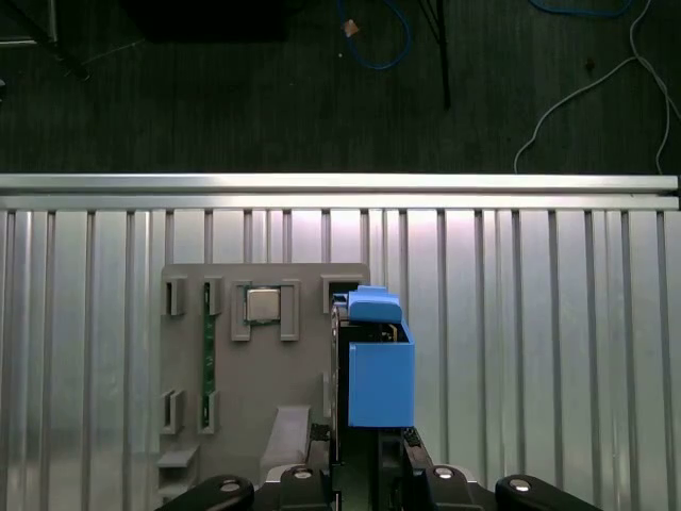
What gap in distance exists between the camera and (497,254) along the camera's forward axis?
1.438ft

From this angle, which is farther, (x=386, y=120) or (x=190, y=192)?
(x=386, y=120)

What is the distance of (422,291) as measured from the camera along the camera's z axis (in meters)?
0.43

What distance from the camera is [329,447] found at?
4.96 inches

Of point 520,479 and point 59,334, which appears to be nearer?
point 520,479

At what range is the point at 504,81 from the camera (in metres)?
1.30

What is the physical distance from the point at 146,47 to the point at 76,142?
352 mm

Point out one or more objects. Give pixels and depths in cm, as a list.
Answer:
- small chip [262,307]: 40.7 cm
- grey holder [266,351]: 41.3 cm
- dark floor [213,96]: 125.4 cm
- disk [380,374]: 11.6 cm
- worktop [532,318]: 43.5 cm

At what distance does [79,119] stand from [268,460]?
4.336 feet

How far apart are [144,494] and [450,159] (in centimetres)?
115.0

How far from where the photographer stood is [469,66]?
1.30m

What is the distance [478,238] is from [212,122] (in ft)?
3.41

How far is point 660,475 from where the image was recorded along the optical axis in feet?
1.41

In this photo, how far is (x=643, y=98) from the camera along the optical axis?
132.2 cm

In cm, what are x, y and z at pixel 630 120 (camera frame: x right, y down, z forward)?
(91.7, -44.1, 131.6)

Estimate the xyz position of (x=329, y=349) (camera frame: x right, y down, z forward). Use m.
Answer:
(-0.011, 0.088, 0.417)

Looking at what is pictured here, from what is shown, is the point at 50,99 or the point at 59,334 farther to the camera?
the point at 50,99

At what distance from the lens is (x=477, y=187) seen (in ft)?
1.44
